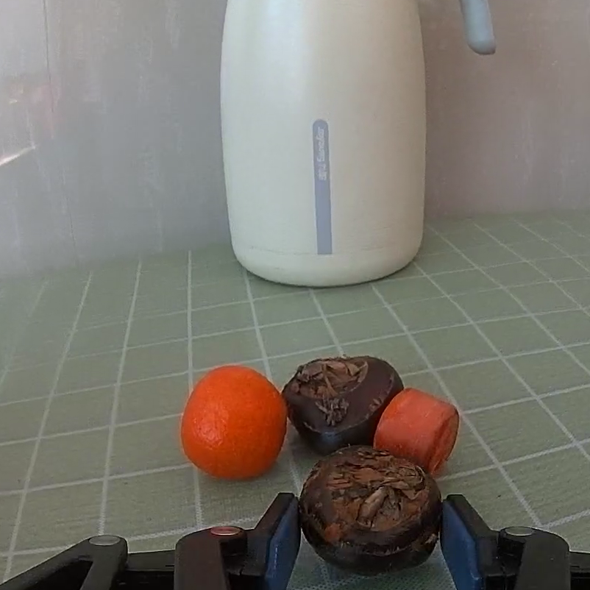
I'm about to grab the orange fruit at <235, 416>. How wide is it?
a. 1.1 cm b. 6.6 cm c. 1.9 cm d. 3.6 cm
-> d
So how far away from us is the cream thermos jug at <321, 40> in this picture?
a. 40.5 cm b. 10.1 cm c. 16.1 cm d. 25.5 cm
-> d
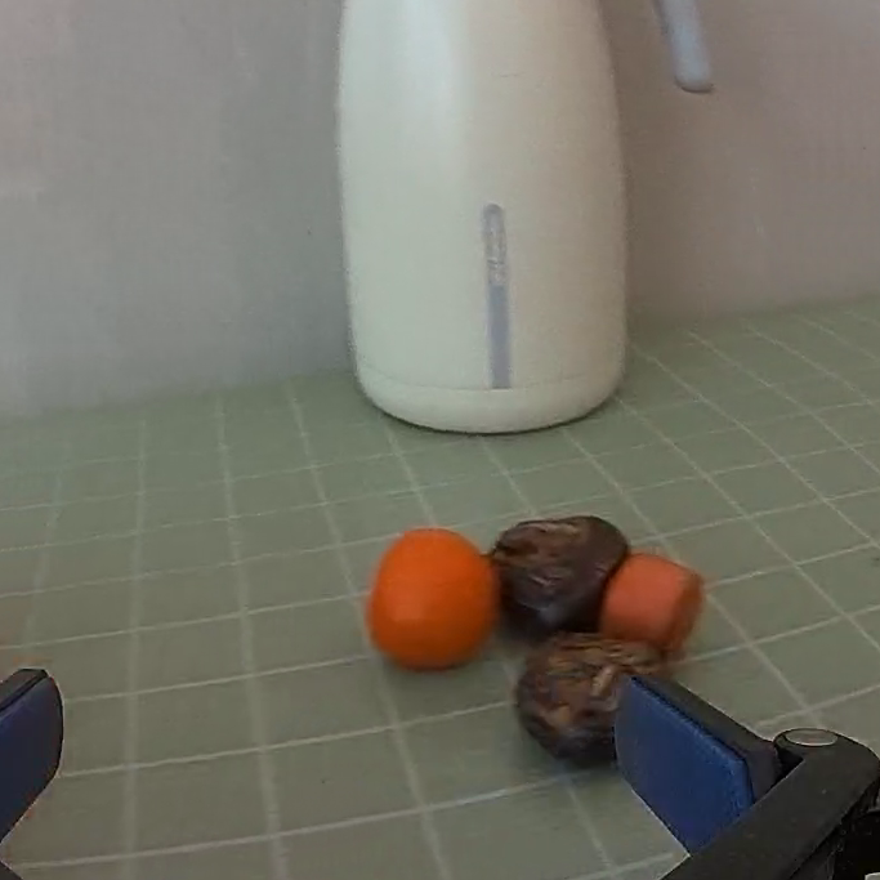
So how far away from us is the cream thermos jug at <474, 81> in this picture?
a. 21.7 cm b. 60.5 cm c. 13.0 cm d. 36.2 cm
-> d
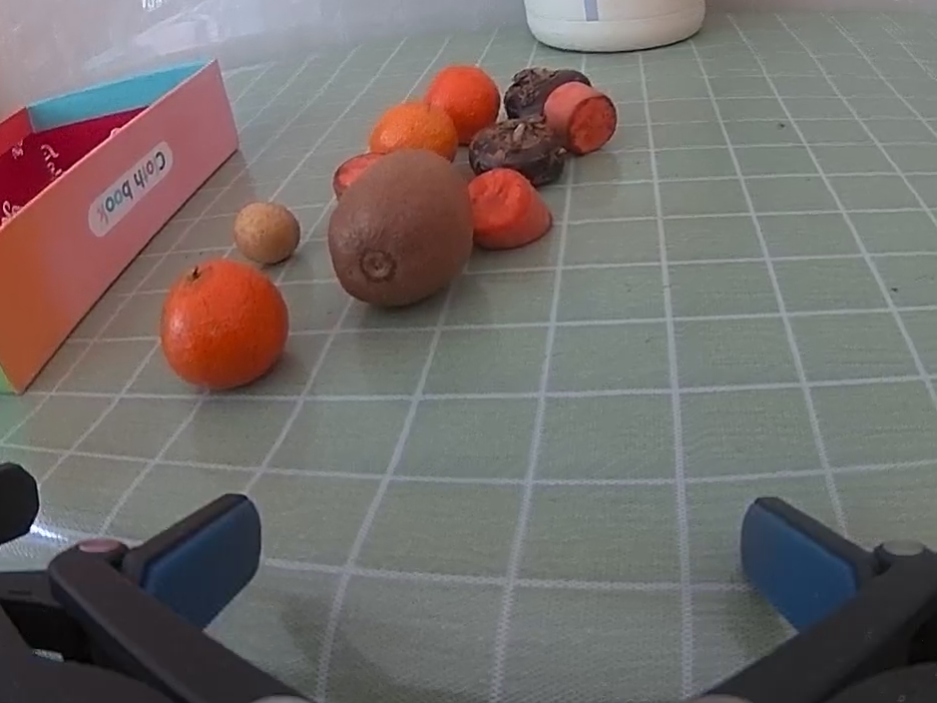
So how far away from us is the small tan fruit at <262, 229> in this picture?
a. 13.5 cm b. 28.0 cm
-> b
